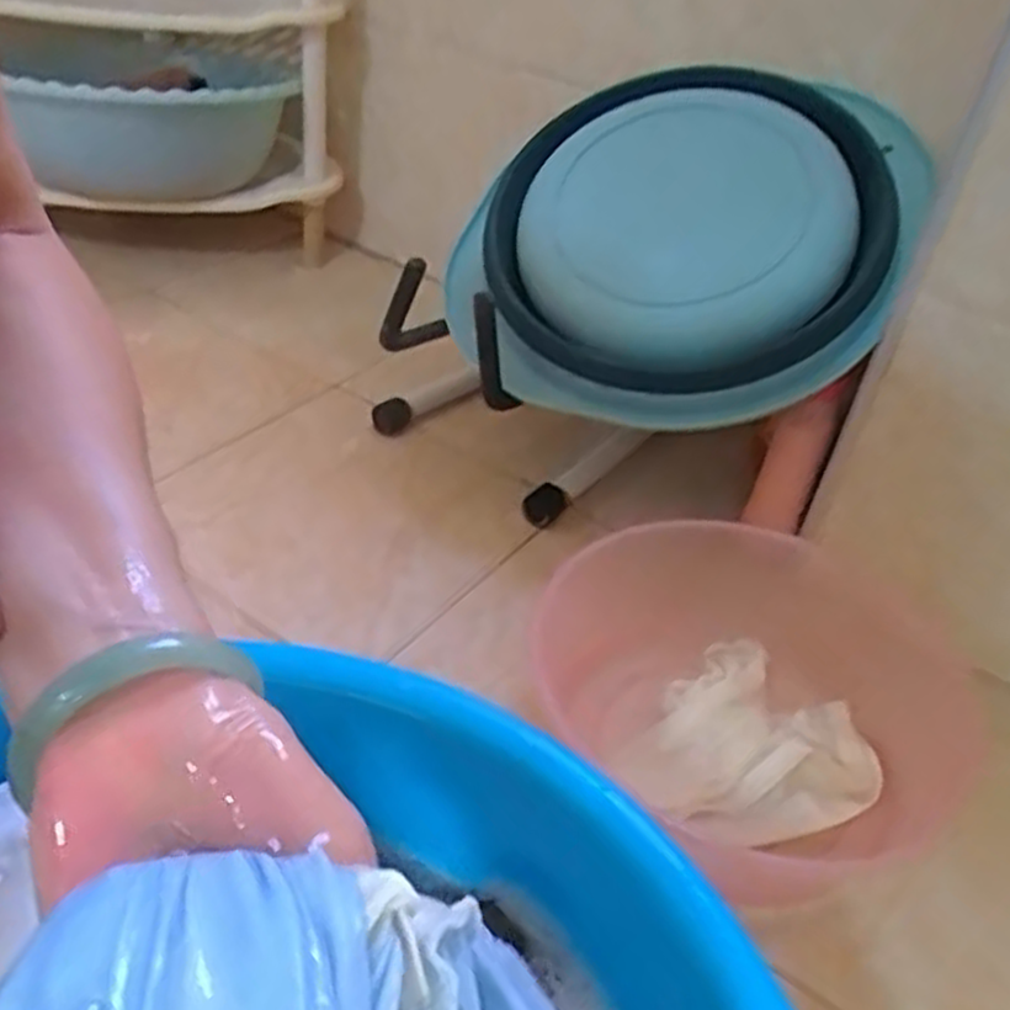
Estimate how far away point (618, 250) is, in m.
0.729
